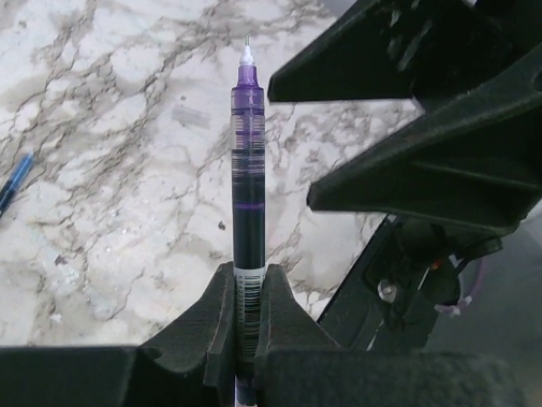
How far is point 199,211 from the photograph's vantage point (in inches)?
16.70

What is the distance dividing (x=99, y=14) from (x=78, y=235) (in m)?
0.263

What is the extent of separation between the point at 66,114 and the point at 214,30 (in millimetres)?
240

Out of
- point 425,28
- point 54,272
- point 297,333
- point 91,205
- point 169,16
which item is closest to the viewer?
point 297,333

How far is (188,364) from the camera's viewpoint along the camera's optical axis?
6.5 cm

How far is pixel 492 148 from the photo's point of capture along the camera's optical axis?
0.143 meters

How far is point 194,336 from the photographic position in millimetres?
83

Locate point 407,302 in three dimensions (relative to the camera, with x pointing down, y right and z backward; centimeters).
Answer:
(12.0, 16.5, -50.4)

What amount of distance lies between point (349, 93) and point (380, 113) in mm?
488

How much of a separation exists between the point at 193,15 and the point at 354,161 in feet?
1.570

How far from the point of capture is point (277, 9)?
0.644 metres

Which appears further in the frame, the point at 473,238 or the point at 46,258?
the point at 473,238

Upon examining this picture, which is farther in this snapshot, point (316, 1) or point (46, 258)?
point (316, 1)

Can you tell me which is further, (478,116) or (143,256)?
(143,256)

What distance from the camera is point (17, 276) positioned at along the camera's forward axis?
0.319 metres

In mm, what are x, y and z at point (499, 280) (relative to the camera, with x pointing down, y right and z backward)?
(118, 348, -630)

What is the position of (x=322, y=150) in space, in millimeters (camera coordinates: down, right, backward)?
(-69, 68, -556)

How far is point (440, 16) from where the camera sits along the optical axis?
0.184 m

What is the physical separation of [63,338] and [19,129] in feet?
0.613

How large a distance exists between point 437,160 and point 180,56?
426mm

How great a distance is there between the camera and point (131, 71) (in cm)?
45.7

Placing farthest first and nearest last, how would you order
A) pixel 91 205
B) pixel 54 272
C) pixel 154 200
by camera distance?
pixel 154 200
pixel 91 205
pixel 54 272

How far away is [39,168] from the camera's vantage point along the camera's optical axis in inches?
14.29
